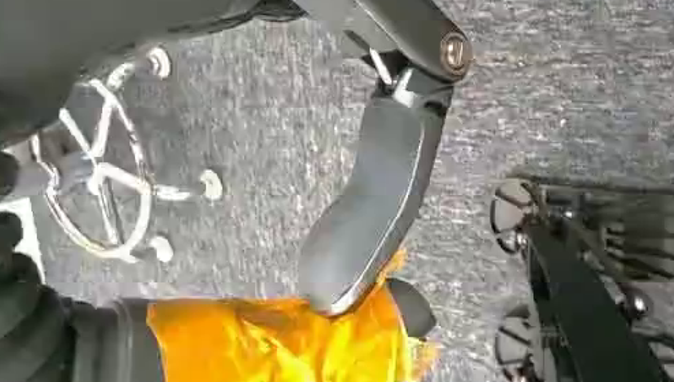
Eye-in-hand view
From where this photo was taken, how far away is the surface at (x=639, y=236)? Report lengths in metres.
Depth: 0.578 m.
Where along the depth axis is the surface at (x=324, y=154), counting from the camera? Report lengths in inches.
Roughly 32.8 in from the viewpoint.
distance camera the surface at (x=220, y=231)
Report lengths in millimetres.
Looks like 1006 mm.
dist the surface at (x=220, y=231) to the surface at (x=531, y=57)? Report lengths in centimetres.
They're about 59.7 cm apart.
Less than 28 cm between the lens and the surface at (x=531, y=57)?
No
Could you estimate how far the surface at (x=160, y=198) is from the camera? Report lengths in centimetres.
That's 106.0 cm.
